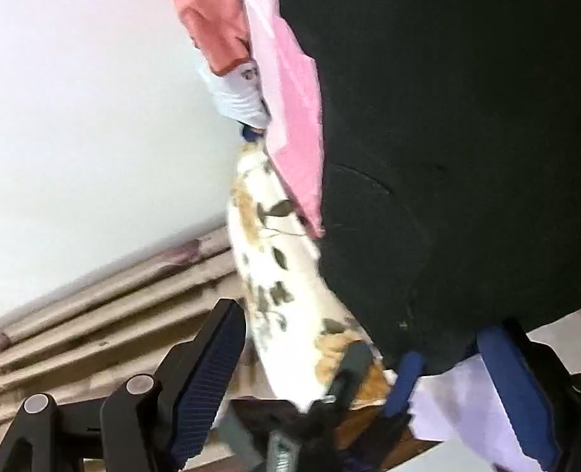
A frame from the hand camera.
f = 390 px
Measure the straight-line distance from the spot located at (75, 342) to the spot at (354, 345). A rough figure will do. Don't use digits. one hundred thirty-one centimetres
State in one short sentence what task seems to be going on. The gripper seems to be handling or sorting cloth items.
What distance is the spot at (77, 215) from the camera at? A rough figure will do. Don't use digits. one hundred centimetres
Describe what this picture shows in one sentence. A black gripper with blue parts is near a large black fabric, a pink cloth and a cream floral cloth, with wooden slats and a pale surface to the left.
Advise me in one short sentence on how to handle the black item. Pinch a fold of the black fabric gently and lift it slowly so it doesn't drag the other cloths along.
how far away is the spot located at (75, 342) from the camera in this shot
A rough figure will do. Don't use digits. one hundred twenty centimetres
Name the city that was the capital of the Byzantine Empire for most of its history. Constantinople
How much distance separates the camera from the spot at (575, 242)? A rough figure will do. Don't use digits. nine centimetres
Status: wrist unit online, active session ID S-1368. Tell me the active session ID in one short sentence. The active session ID is S-1368.
